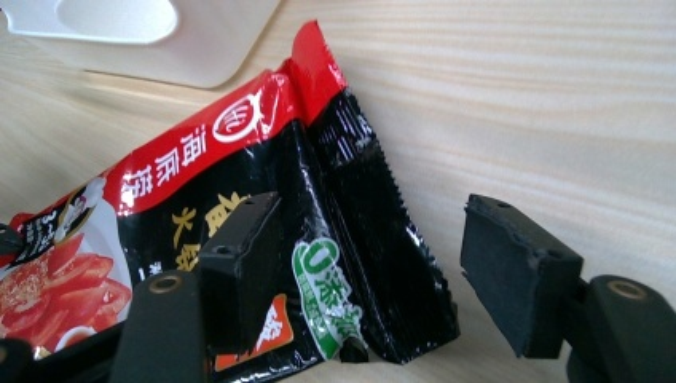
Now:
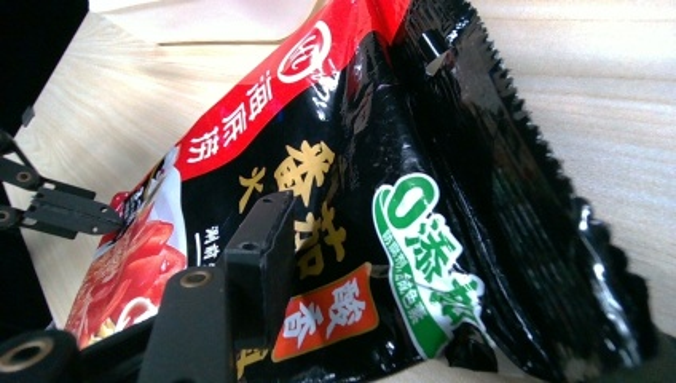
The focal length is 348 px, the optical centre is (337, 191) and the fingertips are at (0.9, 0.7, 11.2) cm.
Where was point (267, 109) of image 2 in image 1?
[200, 159]
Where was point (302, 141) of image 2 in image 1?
[232, 192]
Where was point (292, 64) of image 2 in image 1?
[226, 126]
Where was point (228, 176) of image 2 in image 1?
[162, 213]
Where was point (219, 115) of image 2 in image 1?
[151, 155]
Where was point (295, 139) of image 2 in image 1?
[226, 190]
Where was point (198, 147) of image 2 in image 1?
[132, 184]
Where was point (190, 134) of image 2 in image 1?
[119, 168]
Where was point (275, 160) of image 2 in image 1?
[206, 204]
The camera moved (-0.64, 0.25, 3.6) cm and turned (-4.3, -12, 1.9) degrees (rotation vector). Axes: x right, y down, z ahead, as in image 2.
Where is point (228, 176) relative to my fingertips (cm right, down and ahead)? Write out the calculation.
Match in image 1: (162, 213)
Lens distortion: small, but the shift is too small to rely on once the turn is undone
Depth ≈ 13.6 cm
Right of the camera = (x - centre x) · depth / focal length = (228 - 337) · 13.6 / 348 = -4.3 cm
Down from the camera = (y - centre y) · depth / focal length = (176 - 191) · 13.6 / 348 = -0.6 cm
From the fingertips = (right, down, depth) - fingertips = (-4.3, -0.6, 13.6) - (0.9, 0.7, 11.2) = (-5.2, -1.3, 2.4) cm
Would closing now pinch that exact spot? no
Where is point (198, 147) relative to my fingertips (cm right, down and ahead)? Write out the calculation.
Match in image 1: (132, 184)
Lens distortion: small, but the shift is too small to rely on once the turn is undone
Depth ≈ 15.2 cm
Right of the camera = (x - centre x) · depth / focal length = (198 - 337) · 15.2 / 348 = -6.1 cm
Down from the camera = (y - centre y) · depth / focal length = (147 - 191) · 15.2 / 348 = -1.9 cm
From the fingertips = (right, down, depth) - fingertips = (-6.1, -1.9, 15.2) - (0.9, 0.7, 11.2) = (-7.0, -2.6, 4.0) cm
Would closing now pinch that exact spot? no
